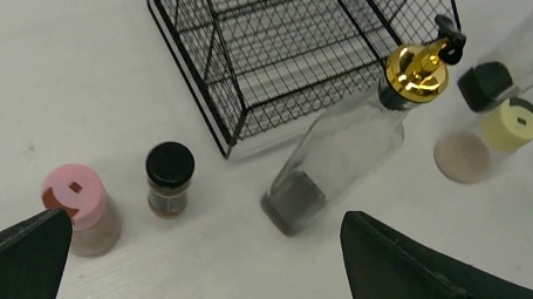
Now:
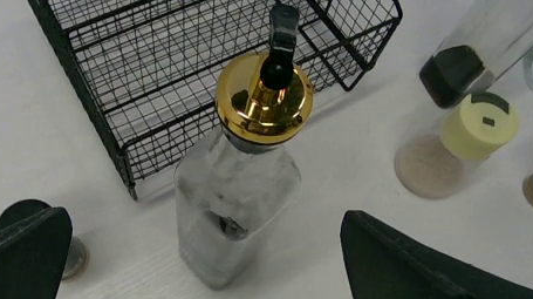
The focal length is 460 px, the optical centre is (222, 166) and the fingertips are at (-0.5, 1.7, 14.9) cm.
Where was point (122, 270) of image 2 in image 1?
[214, 213]
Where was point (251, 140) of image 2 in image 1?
[405, 97]
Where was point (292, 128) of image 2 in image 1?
[433, 93]
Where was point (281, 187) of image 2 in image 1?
[387, 146]
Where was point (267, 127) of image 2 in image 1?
[423, 89]
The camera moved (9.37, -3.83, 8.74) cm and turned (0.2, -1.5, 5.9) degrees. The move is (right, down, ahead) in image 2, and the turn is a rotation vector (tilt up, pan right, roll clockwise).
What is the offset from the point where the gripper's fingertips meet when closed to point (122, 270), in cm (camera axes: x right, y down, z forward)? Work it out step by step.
Match in image 1: (214, 213)
Lens distortion: small
With the camera's turn undone = (214, 213) rotated by (-0.2, 1.5, -5.9) degrees = (231, 215)
Shift in x = 231 - 122 = 109 px
Pixels from centre = 231 - 222 = 9 px
Depth = (focal length * move right - pixels from centre * move ahead) / shift = (460 * 9.37 - 9 * 8.74) / 109 = (4310.2 - 78.66) / 109 = 4231.54 / 109 = 38.8 cm
Right of the camera = (x - centre x) * depth / focal length = (122 - 222) * 38.8 / 460 = -8.4 cm
Down from the camera = (y - centre y) * depth / focal length = (270 - 166) * 38.8 / 460 = 8.8 cm
From the fingertips = (right, down, depth) - fingertips = (-8.4, 8.8, 38.8) - (-0.5, 1.7, 14.9) = (-7.9, 7.1, 23.9) cm
Between the fingers? no
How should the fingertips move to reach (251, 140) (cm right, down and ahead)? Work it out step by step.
Match in image 1: (405, 97)
Lens distortion: small
With the camera's turn undone = (405, 97) rotated by (-0.2, 1.5, -5.9) degrees = (411, 79)
Shift in x = 411 - 251 = 160 px
Pixels from centre = 411 - 222 = 189 px
Depth = (focal length * move right - pixels from centre * move ahead) / shift = (460 * 9.37 - 189 * 8.74) / 160 = (4310.2 - 1651.86) / 160 = 2658.34 / 160 = 16.6 cm
Right of the camera = (x - centre x) * depth / focal length = (251 - 222) * 16.6 / 460 = 1.0 cm
Down from the camera = (y - centre y) * depth / focal length = (140 - 166) * 16.6 / 460 = -0.9 cm
From the fingertips = (right, down, depth) - fingertips = (1.0, -0.9, 16.6) - (-0.5, 1.7, 14.9) = (1.5, -2.6, 1.7) cm
Between the fingers? no
